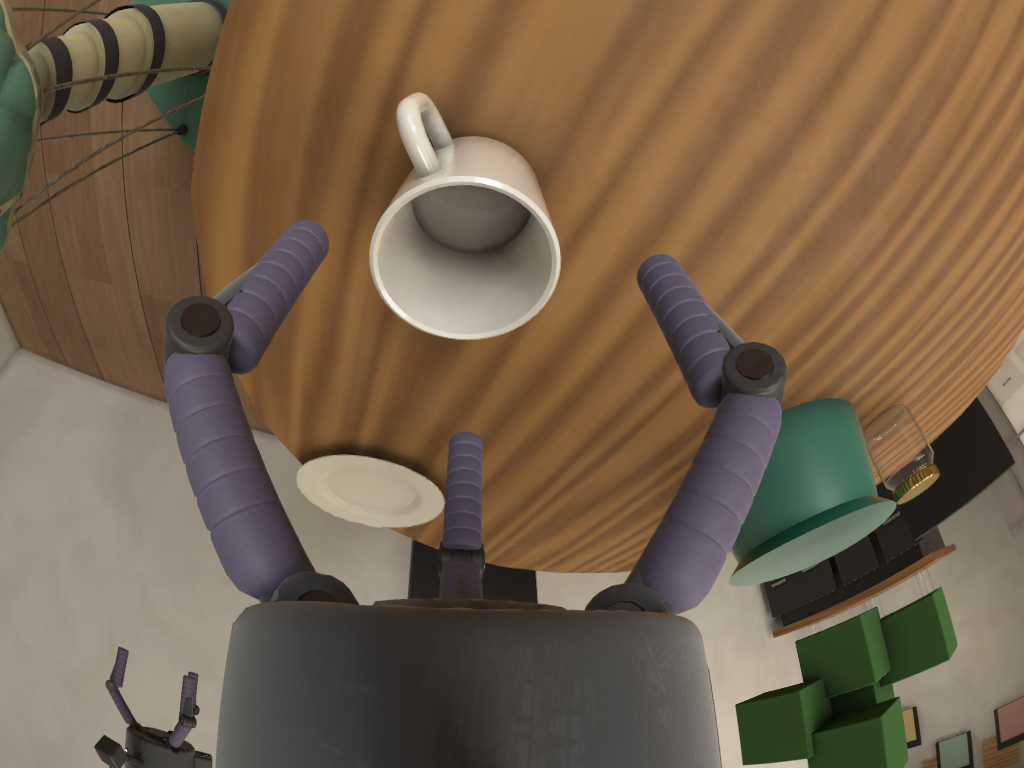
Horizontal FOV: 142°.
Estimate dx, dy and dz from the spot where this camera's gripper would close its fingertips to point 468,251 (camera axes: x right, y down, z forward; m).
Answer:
(-0.019, -0.073, 0.142)

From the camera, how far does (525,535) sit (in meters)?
0.645

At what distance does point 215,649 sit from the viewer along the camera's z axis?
1029mm

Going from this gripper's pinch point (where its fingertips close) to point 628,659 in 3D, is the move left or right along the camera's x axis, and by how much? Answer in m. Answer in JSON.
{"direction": "right", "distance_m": 0.023}

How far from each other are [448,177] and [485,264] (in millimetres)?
108

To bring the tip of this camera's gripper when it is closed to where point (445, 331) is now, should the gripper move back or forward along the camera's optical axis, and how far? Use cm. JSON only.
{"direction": "forward", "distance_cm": 8.6}

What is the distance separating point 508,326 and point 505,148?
0.340ft

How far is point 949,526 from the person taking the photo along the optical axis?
1980 millimetres

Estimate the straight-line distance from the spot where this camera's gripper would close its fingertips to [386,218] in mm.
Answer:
78

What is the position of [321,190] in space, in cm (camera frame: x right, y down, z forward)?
(-12.6, -12.8, 23.3)

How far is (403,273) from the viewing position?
216mm

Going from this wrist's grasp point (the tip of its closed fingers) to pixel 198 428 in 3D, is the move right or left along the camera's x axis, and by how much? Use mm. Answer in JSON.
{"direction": "left", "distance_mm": 38}

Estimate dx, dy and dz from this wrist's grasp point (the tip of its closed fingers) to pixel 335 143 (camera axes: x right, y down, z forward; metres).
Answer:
(-0.099, -0.133, 0.082)

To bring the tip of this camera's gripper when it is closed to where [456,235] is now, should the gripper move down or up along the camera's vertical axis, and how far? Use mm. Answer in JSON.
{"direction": "up", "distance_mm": 81}

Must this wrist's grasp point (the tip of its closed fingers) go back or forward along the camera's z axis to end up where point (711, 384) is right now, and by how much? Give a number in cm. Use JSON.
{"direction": "back", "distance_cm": 5.0}

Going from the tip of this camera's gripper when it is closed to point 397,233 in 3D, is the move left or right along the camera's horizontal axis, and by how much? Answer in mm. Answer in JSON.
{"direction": "left", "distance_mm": 53}

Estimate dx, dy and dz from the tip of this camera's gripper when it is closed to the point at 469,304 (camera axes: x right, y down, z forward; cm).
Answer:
(-1.3, -2.8, 10.5)

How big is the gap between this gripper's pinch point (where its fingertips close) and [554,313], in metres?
0.200

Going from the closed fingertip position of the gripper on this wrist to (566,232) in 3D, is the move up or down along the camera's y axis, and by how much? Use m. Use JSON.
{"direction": "up", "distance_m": 0.086}

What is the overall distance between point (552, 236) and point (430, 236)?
0.384ft
